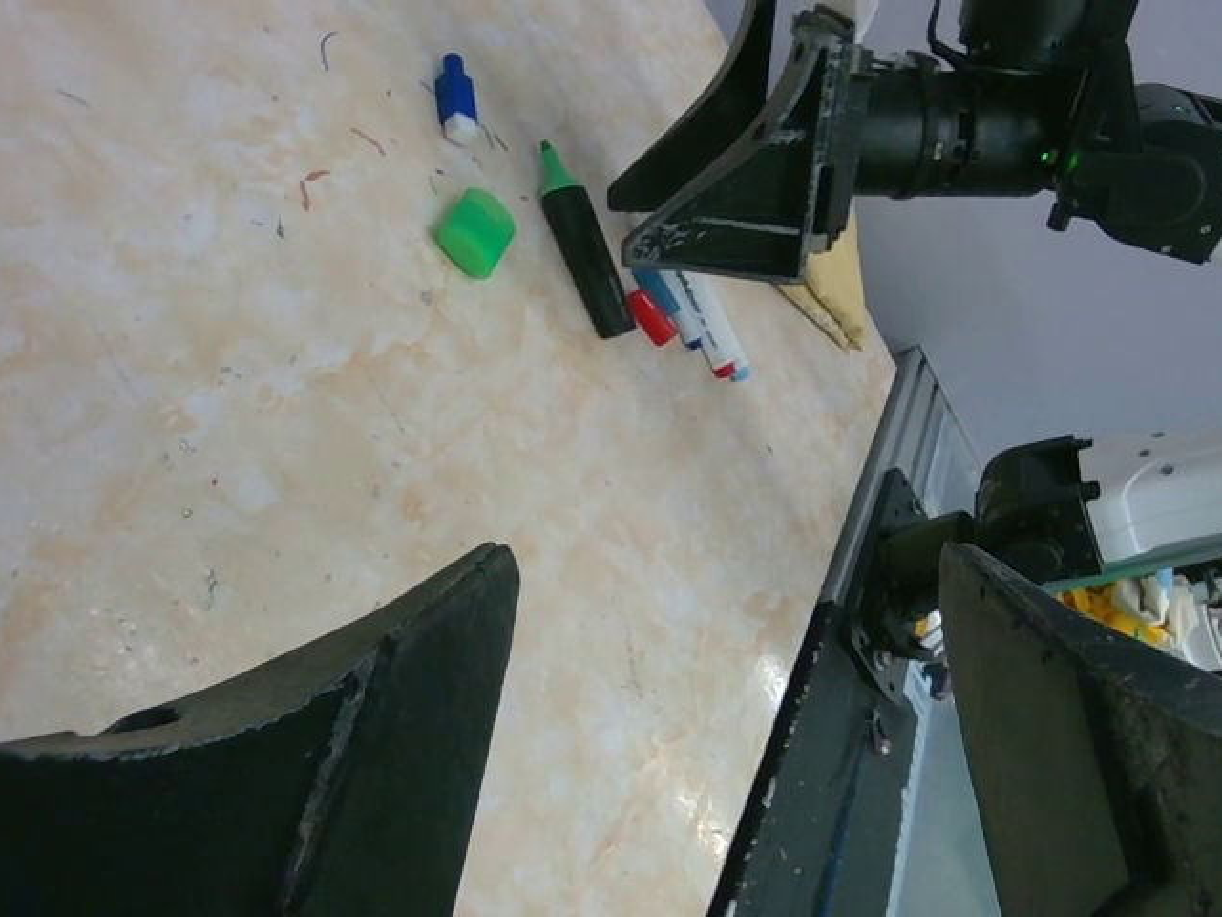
Q: If this picture were projected onto a screen, which side would the yellow cloth located at (827,295) be on for the audience in front: left or right?
[1] right [2] left
A: 1
Q: To get the yellow cloth located at (827,295) out of the picture by the shortest sideways route, do I slide it right or left?
[1] left [2] right
A: 2
